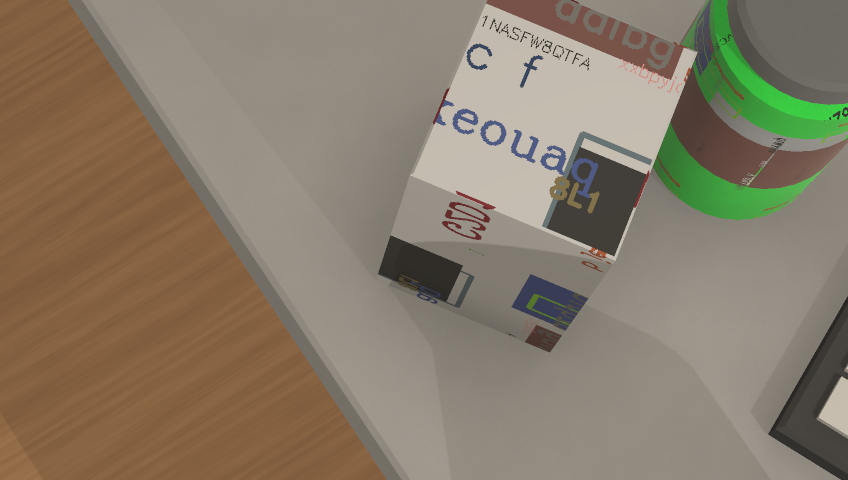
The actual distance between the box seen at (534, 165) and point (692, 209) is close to 145 mm.
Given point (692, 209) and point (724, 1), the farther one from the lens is point (692, 209).
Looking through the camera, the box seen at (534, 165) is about 649 mm away.
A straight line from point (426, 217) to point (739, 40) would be 103 mm long.
